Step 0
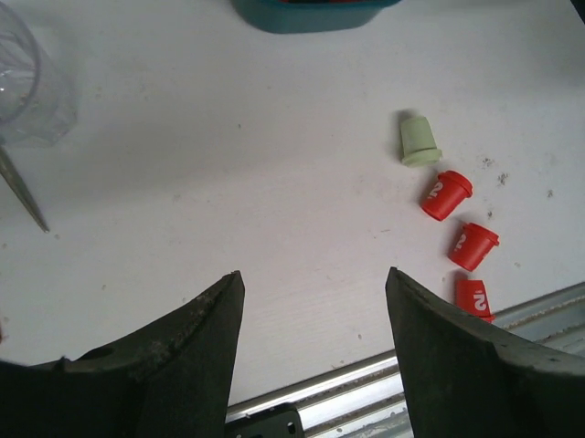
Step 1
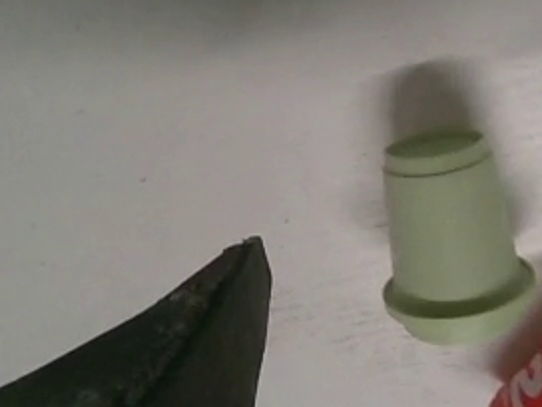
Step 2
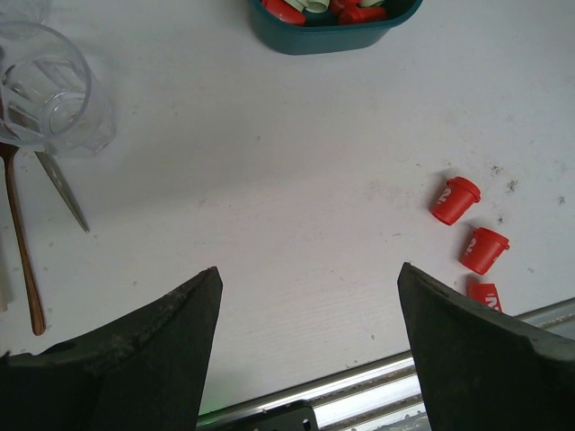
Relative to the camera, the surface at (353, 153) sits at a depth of 36 cm.
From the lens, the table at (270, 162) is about 35 cm away.
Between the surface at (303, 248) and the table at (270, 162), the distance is 9 cm.
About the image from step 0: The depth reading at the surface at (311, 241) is 34 cm.
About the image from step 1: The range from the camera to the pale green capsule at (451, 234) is 17 cm.
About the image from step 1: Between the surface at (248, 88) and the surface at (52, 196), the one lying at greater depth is the surface at (52, 196).
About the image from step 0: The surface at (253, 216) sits 32 cm from the camera.
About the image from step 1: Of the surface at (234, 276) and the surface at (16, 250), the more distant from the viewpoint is the surface at (16, 250).
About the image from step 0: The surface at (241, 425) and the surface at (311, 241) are 18 cm apart.
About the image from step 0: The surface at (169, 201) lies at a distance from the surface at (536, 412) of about 29 cm.
